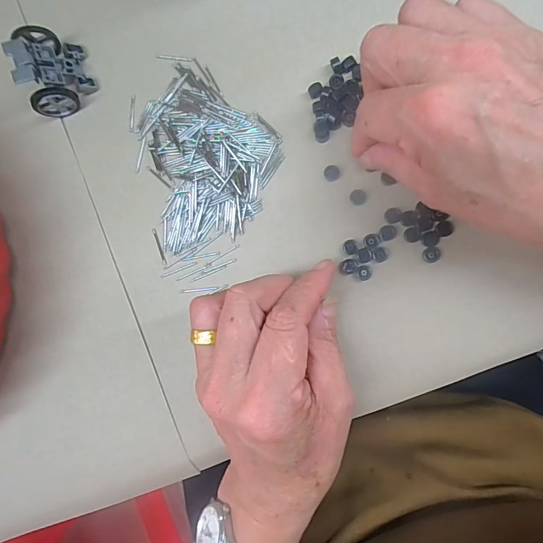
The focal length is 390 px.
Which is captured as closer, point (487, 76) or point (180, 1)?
point (487, 76)

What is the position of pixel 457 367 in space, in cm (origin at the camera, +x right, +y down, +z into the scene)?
(11.0, 5.7, 22.7)

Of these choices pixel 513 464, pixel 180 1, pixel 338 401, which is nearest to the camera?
pixel 338 401

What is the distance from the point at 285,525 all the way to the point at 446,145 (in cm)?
19.6

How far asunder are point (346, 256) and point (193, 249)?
0.321 ft

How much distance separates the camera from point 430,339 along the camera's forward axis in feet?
0.750

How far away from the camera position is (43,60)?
9.79 inches

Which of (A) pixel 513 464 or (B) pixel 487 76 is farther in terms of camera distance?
(A) pixel 513 464

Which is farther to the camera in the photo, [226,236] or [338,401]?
[226,236]

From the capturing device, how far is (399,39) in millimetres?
162

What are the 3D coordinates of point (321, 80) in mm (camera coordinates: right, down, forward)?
(31, -117, 236)

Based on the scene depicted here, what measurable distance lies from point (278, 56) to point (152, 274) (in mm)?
162

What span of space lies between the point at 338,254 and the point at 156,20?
0.647 ft

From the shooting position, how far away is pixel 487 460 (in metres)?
0.238

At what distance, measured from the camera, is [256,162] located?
0.803ft

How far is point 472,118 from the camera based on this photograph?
143mm

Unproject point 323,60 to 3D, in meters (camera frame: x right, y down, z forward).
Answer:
(0.033, -0.132, 0.240)

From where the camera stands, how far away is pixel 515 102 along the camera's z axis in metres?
0.143

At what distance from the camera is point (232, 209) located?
246 mm

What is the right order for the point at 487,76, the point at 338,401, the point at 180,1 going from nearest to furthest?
1. the point at 487,76
2. the point at 338,401
3. the point at 180,1

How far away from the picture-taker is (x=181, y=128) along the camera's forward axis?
0.252 meters

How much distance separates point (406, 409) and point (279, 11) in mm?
280

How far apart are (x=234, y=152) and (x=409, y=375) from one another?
17.5 centimetres
